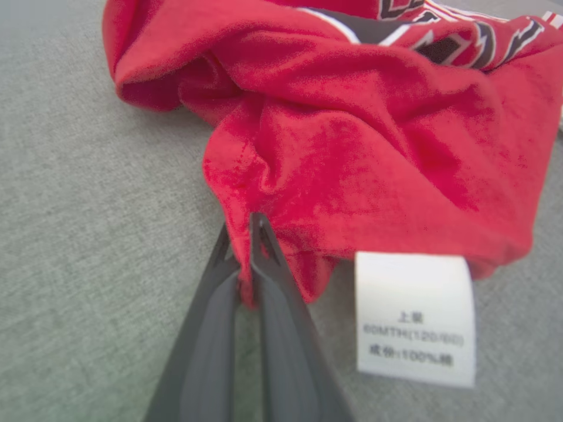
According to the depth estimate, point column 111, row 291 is 8.8 cm from the camera.
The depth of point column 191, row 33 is 9.0 cm.
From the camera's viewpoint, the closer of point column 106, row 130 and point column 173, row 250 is point column 173, row 250.
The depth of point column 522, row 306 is 11.5 cm.
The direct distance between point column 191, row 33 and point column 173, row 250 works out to 7.4 cm.
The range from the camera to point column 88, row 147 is 11.4 cm.
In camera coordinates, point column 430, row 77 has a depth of 10.3 cm.
